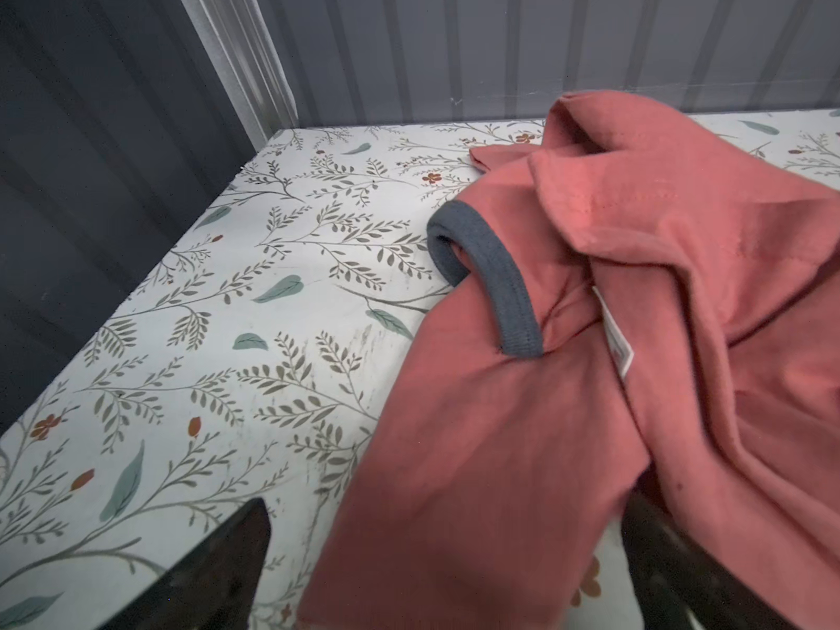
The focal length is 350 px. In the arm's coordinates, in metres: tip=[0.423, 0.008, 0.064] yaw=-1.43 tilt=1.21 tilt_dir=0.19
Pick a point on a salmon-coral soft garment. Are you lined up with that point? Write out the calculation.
Salmon-coral soft garment: at (691, 316)
Spot straight below the gripper: (447, 535)
Offset right in the image ~ 0.076 m
Offset up in the image ~ 0.043 m
Image right, in the arm's axes = (cos(yaw), sin(yaw)) = (cos(-1.43), sin(-1.43)) = (0.140, -0.990)
Image up, in the arm's axes = (-sin(yaw), cos(yaw)) = (0.990, 0.140)
Move = offset right * image right + offset up * image up = 0.076 * (0.140, -0.990) + 0.043 * (0.990, 0.140) = (0.053, -0.069) m
Goal = tip + move = (0.423, 0.008) + (0.053, -0.069) = (0.476, -0.061) m
Distance to move = sqrt(0.053**2 + (-0.069)**2) = 0.087 m
Lined up (within 0.02 m)? 0.087 >= 0.02, so no
